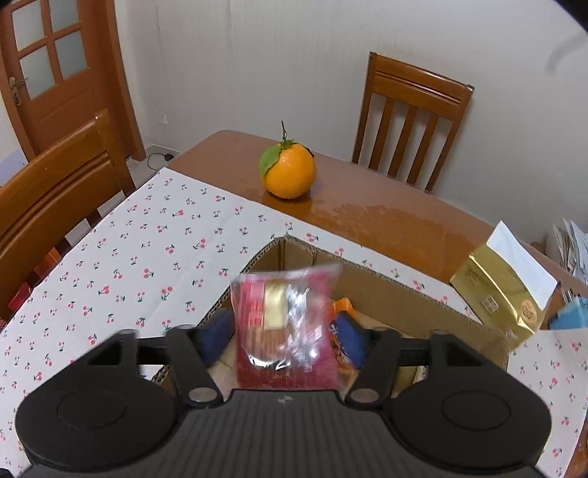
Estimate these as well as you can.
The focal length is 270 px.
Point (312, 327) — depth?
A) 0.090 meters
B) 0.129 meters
B

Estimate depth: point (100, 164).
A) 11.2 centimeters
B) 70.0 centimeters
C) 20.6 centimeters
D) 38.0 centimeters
D

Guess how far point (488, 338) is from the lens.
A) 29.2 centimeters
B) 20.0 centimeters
B

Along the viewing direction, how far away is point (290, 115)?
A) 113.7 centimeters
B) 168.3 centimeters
A

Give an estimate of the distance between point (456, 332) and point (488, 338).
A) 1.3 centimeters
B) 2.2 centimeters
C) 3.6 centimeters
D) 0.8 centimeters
C

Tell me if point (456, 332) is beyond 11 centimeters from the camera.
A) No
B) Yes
B

